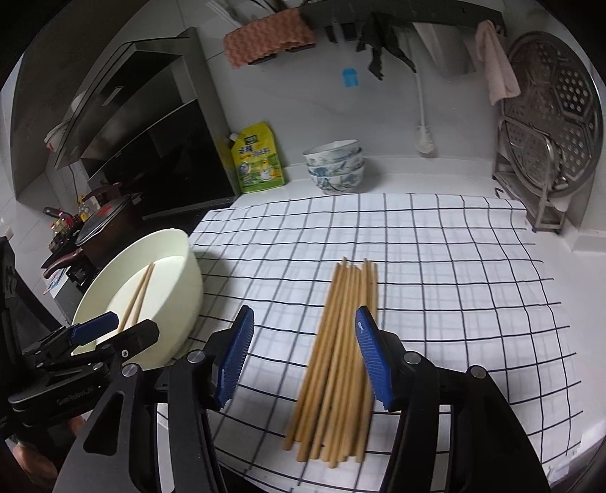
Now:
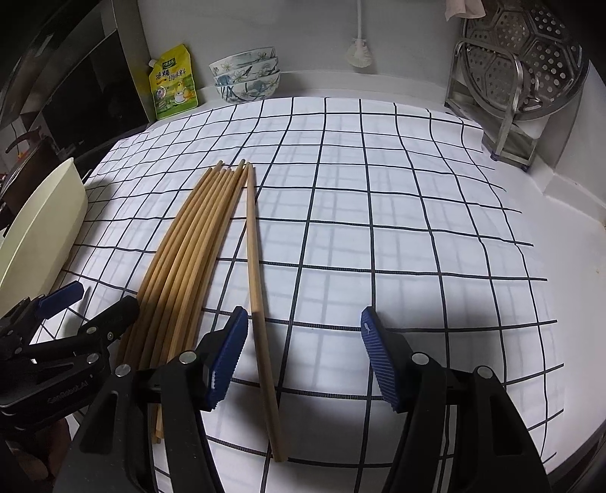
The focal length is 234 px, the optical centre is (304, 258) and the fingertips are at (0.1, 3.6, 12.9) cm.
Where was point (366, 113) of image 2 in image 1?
[442, 209]
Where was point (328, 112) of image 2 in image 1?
[415, 208]
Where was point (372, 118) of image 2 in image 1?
[447, 213]
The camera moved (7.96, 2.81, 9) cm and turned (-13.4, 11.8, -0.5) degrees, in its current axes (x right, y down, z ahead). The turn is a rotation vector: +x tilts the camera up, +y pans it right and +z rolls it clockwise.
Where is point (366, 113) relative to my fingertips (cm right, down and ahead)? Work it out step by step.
Same point in image 1: (442, 209)
Lens distortion: too large to triangulate
Depth ≈ 25.2 cm
Right of the camera ≈ 8.0 cm
Down from the camera ≈ -18.7 cm
From the fingertips = (right, down, depth) − fingertips = (8.0, -18.7, 25.2) − (0.1, 3.6, 12.9) = (7.9, -22.3, 12.3) cm
Between the fingers? no
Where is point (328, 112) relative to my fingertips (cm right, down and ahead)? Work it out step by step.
Same point in image 1: (415, 208)
Lens distortion: too large to triangulate
Depth ≈ 26.3 cm
Right of the camera ≈ 3.2 cm
Down from the camera ≈ -19.3 cm
From the fingertips = (right, down, depth) − fingertips = (3.2, -19.3, 26.3) − (0.1, 3.6, 12.9) = (3.1, -22.9, 13.4) cm
Between the fingers? no
